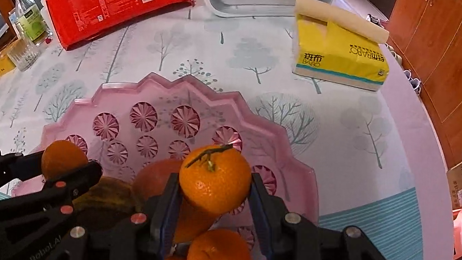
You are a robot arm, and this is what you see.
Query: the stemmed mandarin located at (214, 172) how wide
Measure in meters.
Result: Maybe 0.04 m.
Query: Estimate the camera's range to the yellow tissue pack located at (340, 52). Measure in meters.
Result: Maybe 0.21 m.
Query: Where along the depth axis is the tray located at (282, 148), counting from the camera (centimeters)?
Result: Roughly 14 cm from the viewpoint.
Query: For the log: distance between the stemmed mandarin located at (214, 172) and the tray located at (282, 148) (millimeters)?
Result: Looks like 63 mm.
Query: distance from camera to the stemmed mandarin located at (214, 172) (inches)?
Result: It's 4 in away.
